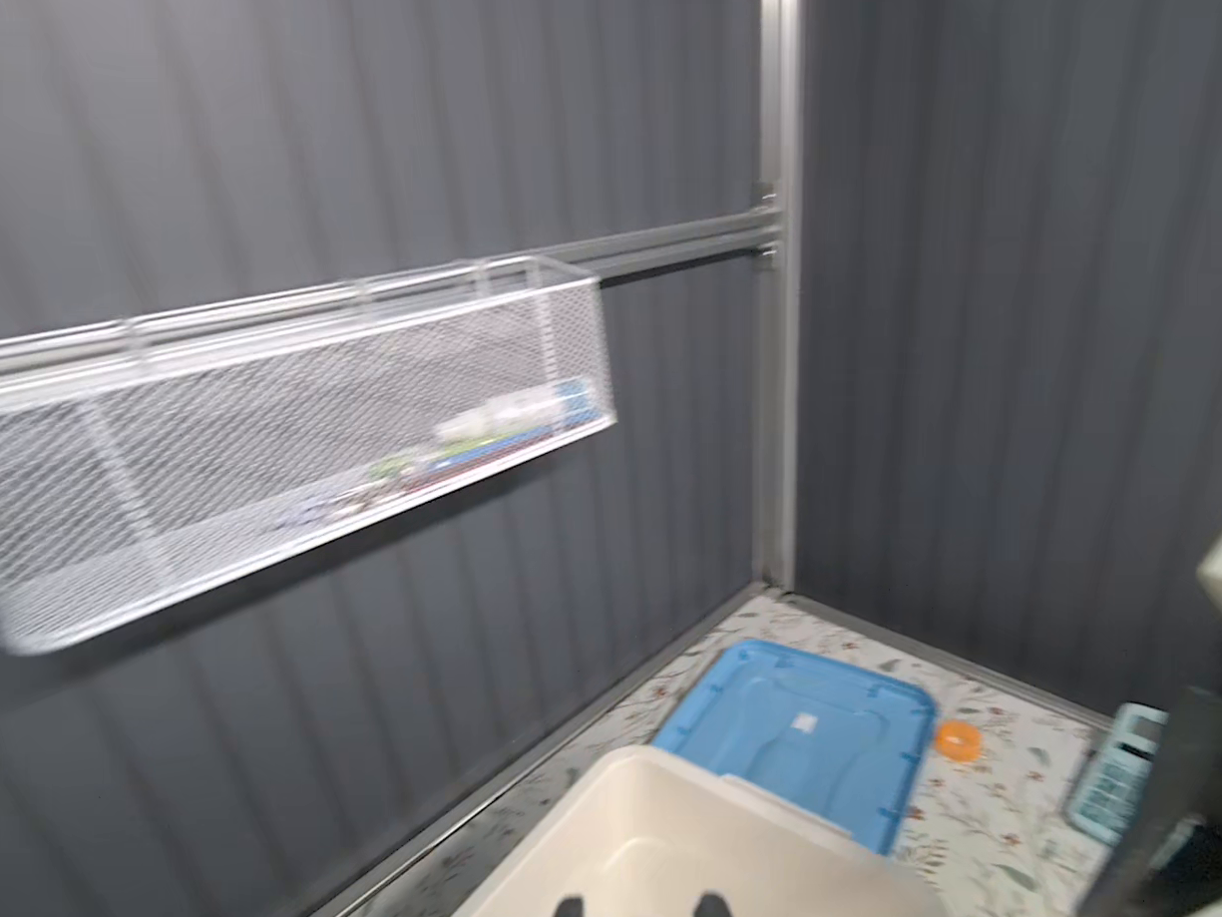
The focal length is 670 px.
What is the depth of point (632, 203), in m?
0.66
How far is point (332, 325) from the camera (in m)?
0.47
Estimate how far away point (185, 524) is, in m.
0.35
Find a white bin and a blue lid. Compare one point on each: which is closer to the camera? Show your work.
White bin: at (659, 833), depth ≈ 48.6 cm
Blue lid: at (819, 729), depth ≈ 71.1 cm
Comparison: 48.6 < 71.1
Answer: white bin
